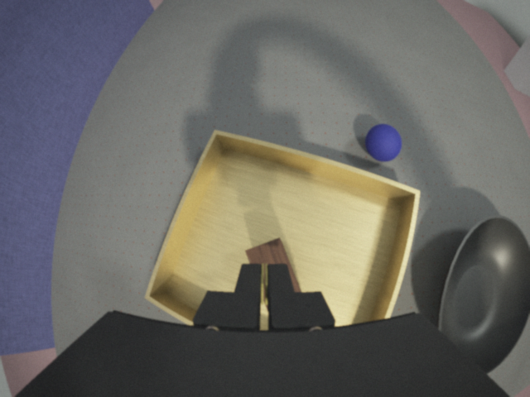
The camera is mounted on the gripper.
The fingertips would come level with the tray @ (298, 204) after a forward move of 80 millimeters.
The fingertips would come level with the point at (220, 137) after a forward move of 89 millimeters.
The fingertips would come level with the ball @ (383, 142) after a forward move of 57 millimeters.
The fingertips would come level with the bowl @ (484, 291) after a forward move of 10 millimeters.
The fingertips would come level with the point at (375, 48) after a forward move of 158 millimeters.
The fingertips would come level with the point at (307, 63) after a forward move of 155 millimeters.
